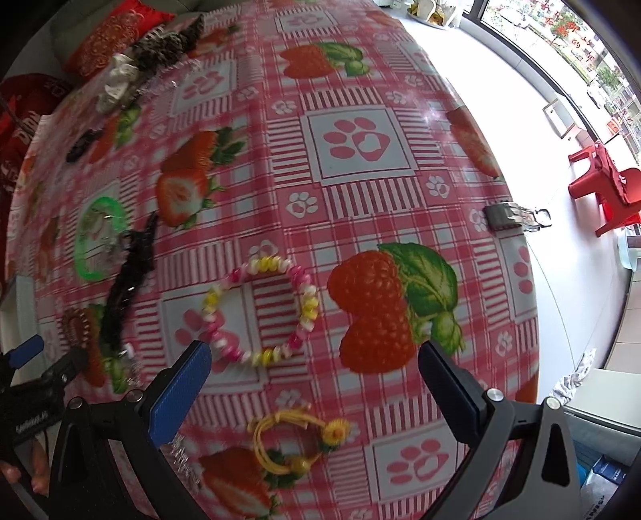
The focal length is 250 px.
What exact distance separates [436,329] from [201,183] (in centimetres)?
19.2

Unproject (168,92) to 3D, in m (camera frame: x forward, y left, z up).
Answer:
(0.183, 0.163, 0.203)

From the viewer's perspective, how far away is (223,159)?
6.41 inches

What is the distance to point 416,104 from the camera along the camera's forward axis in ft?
0.538

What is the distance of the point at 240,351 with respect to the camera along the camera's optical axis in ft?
0.467

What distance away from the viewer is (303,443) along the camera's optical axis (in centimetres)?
13.5

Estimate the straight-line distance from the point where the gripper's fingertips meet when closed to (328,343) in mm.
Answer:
16

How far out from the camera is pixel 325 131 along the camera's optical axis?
16.2 cm

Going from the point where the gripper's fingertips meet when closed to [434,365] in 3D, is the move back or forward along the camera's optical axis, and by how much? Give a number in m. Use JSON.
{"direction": "back", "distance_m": 0.042}

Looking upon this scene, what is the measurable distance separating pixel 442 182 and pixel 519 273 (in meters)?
0.095

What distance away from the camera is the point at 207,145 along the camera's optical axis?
0.166 m

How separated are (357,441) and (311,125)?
0.742 ft

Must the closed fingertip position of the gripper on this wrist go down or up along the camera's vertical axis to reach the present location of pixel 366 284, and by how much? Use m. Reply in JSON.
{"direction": "up", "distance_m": 0.030}

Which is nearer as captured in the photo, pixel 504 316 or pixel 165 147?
pixel 504 316

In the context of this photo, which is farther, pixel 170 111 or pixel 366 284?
pixel 170 111

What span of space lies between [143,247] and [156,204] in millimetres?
40

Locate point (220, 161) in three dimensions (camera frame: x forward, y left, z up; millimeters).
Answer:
(163, 70, 84)

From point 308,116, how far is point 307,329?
0.157 meters

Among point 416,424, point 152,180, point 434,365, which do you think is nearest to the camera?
point 434,365

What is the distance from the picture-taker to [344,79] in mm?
170

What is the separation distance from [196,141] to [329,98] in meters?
0.116

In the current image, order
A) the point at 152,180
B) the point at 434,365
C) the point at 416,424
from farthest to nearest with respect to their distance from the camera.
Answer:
the point at 152,180 → the point at 416,424 → the point at 434,365

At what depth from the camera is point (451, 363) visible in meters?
0.081

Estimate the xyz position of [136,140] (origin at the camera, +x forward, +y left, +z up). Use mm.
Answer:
(176, 182, 137)

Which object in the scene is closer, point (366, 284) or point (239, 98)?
point (366, 284)

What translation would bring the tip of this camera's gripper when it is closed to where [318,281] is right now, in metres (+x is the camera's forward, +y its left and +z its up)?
(0.019, -0.002, 0.032)

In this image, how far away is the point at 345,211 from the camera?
0.153 meters
